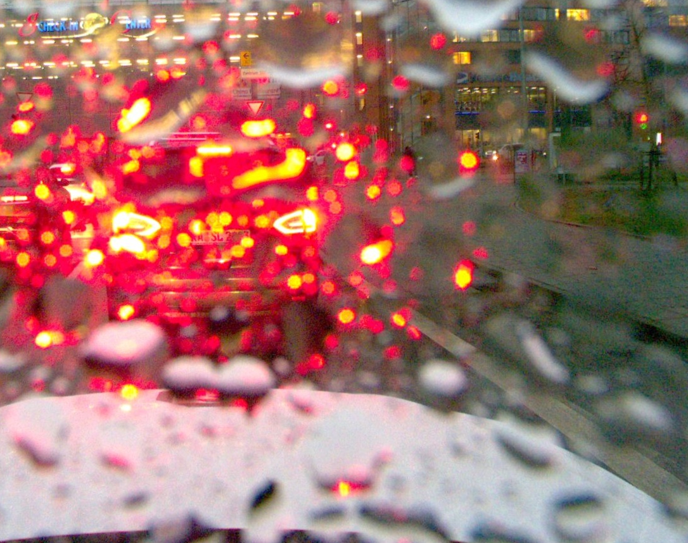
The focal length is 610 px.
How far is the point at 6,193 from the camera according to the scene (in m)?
8.93

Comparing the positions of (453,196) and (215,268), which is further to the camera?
(453,196)

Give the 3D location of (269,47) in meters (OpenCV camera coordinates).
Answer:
(-3.27, -9.65, 25.87)

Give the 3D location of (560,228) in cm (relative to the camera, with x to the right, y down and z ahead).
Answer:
(344, -82, 1150)

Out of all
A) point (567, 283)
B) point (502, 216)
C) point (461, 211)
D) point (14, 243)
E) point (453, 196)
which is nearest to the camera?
point (567, 283)

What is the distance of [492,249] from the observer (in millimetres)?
9961

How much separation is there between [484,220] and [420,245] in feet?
9.53

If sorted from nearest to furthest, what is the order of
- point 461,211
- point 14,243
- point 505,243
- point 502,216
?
point 14,243
point 505,243
point 502,216
point 461,211

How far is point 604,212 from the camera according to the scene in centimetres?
1382

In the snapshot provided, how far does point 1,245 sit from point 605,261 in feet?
28.2

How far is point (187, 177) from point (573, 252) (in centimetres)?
636

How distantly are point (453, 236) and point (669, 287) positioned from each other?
4.15m

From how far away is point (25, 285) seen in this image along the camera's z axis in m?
9.15

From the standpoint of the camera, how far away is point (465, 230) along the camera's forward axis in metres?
11.8

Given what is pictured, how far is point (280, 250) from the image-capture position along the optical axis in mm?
4860

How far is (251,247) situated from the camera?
190 inches

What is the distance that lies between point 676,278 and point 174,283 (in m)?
5.62

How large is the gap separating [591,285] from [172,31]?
874 inches

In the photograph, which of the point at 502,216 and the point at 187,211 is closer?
the point at 187,211

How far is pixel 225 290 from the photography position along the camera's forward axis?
4.75 metres

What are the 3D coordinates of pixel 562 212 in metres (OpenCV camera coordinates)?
(4.16, -1.27, 13.78)

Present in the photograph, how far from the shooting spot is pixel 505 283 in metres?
8.30

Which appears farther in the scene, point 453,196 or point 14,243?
point 453,196
